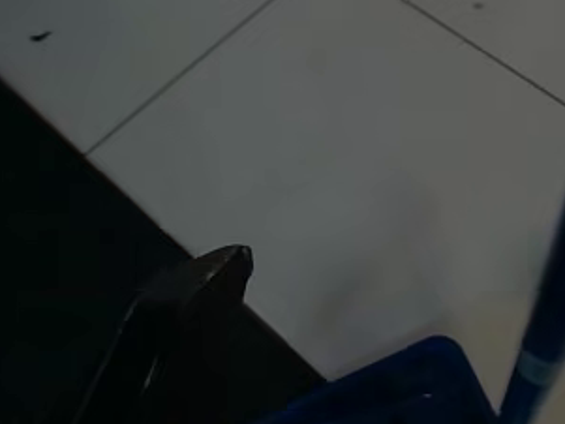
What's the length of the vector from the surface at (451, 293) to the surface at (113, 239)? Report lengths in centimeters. About 38.2cm, straight-line.
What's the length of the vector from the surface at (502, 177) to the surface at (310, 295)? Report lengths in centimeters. About 24.6cm, straight-line.
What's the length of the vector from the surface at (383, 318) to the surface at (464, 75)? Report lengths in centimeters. About 30.6cm, straight-line.
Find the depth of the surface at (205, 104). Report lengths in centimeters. Estimated at 94.8cm.
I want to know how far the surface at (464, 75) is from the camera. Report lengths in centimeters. Looks like 88.7cm.
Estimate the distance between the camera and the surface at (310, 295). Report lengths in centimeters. Maybe 82.8cm.
